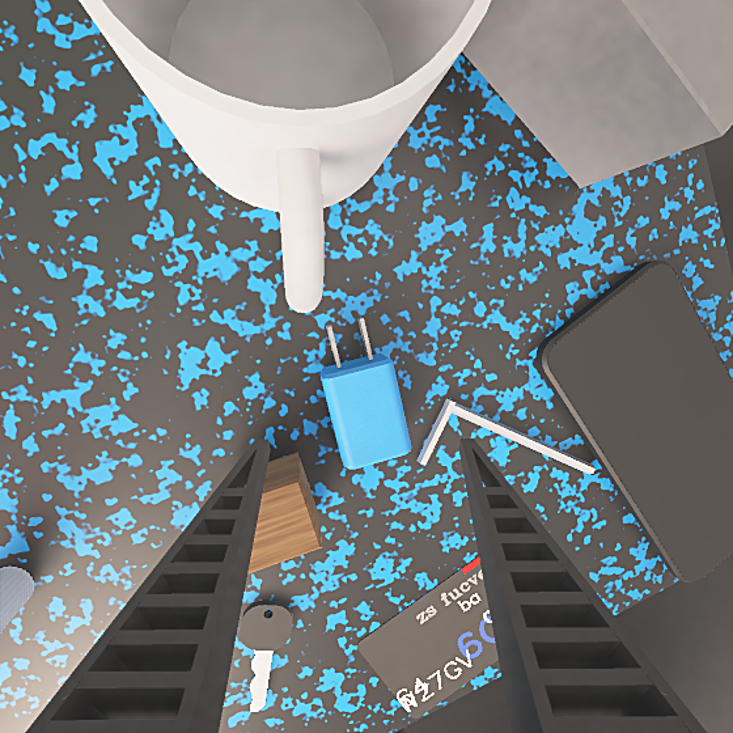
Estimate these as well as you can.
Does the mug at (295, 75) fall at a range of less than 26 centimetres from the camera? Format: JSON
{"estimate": true}
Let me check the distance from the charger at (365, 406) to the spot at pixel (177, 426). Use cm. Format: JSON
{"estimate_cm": 7.6}
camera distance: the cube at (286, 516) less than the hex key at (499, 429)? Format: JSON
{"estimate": true}
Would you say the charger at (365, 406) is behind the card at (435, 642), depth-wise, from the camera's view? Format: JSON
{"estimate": false}
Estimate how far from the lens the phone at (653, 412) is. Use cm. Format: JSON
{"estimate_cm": 20.6}
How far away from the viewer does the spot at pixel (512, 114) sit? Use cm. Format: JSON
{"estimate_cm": 18.3}
